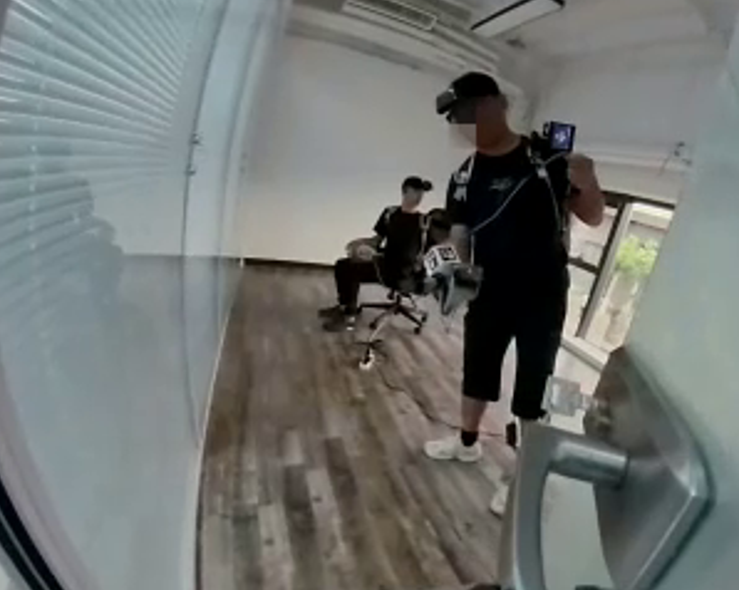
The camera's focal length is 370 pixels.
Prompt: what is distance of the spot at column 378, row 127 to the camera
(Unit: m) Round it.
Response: about 4.4m

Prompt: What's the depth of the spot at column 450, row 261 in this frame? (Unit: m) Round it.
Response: about 1.1m

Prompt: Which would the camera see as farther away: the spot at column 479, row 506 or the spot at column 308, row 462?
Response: the spot at column 308, row 462

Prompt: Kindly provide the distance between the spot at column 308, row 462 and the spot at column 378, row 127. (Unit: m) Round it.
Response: about 3.8m

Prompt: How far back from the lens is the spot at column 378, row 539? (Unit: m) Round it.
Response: about 1.2m

